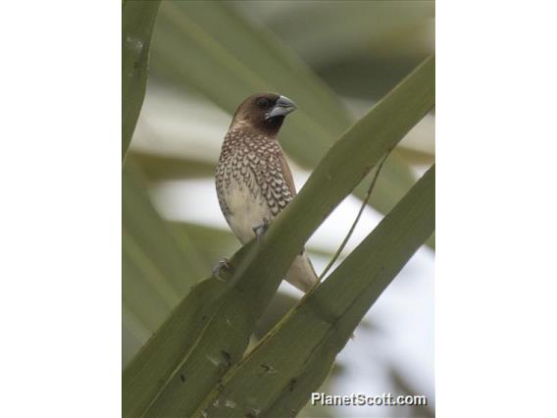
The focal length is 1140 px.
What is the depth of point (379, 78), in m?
0.52
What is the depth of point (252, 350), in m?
0.45
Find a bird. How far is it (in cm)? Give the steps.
Location: (258, 176)
Edges: (246, 99), (291, 284)
Size in the image = sqrt((291 - 246)**2 + (284 - 99)**2) = 190 px
Actual size ~ 9.3 cm
Distance = focal length * actual size / size in the image = 1140 * 9.3 / 190 = 55.8 cm
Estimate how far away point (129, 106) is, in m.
0.45
